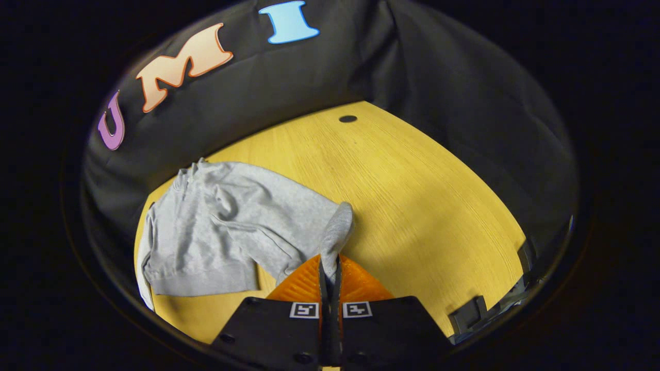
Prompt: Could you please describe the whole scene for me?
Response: A gripper with orange fingers is holding part of a grey garment that lies on a light wooden table. Black fabric hangs around the table, and colourful letters are attached to it. The view is a round, fisheye-style image with dark edges.

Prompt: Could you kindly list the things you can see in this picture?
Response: I can see a grey garment, a wooden table, black fabric, the colourful letters U, M and I, and a gripper with two square markers.

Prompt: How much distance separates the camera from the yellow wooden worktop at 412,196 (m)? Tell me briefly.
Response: Depth: 0.252 m.

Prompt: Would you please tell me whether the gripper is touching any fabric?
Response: Yes, it is.

